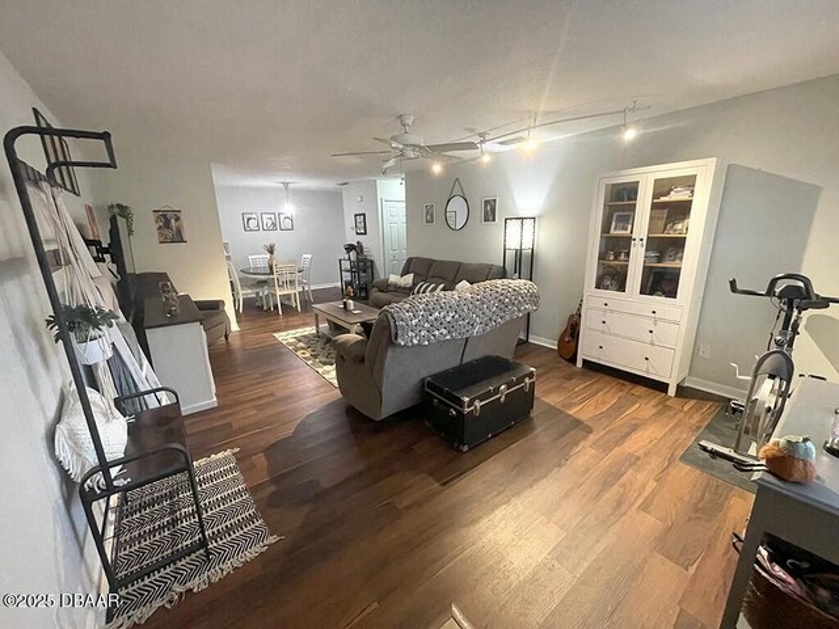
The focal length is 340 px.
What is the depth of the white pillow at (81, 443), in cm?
131.5
